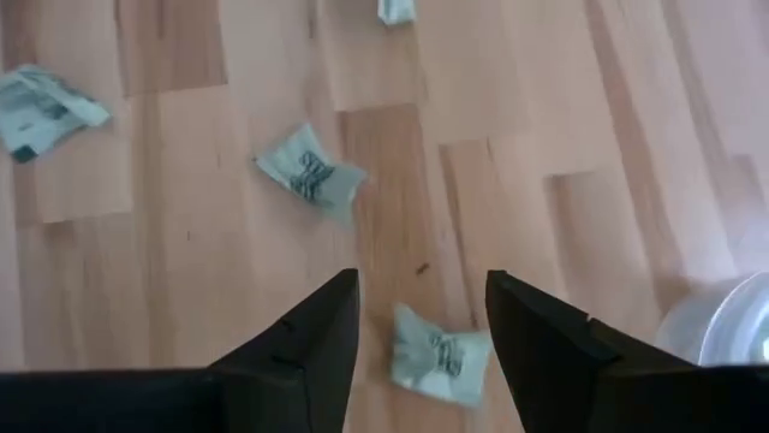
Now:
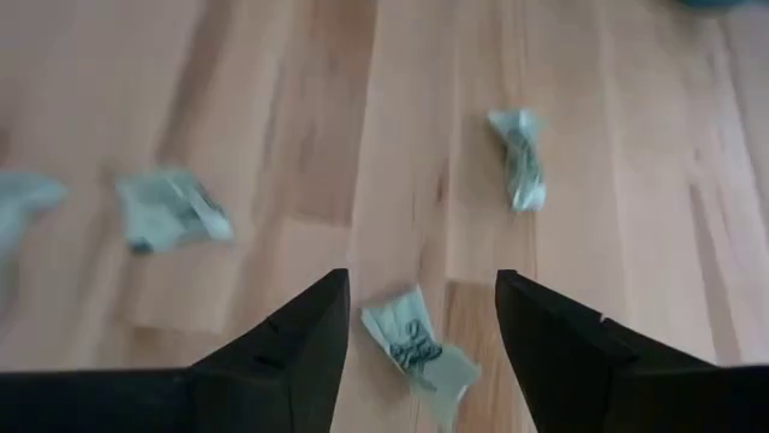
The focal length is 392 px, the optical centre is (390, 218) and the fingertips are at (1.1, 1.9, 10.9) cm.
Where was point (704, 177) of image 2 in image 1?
out of view
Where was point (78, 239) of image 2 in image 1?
out of view
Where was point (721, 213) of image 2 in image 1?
out of view
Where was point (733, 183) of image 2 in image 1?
out of view
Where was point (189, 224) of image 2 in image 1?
[61, 119]
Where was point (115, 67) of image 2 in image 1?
out of view
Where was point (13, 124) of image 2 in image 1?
out of view
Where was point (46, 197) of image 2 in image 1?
out of view
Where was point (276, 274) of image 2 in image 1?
[169, 148]
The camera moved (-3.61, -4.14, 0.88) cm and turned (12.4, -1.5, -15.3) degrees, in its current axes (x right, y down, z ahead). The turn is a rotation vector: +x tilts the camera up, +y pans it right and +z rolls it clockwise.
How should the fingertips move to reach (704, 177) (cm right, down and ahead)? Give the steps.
In image 1: out of view, so can't triangulate
Depth ≈ 21.3 cm
Right of the camera ≈ 17.3 cm
Down from the camera ≈ -2.2 cm
From the fingertips = (right, down, depth) − fingertips = (17.3, -2.2, 21.3) − (1.1, 1.9, 10.9) = (16.2, -4.1, 10.4) cm
Between the fingers? no
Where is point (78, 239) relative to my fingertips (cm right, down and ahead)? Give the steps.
In image 1: out of view, so can't triangulate
Depth ≈ 15.5 cm
Right of the camera ≈ -12.5 cm
Down from the camera ≈ 0.9 cm
From the fingertips = (right, down, depth) − fingertips = (-12.5, 0.9, 15.5) − (1.1, 1.9, 10.9) = (-13.6, -1.0, 4.6) cm
Between the fingers? no
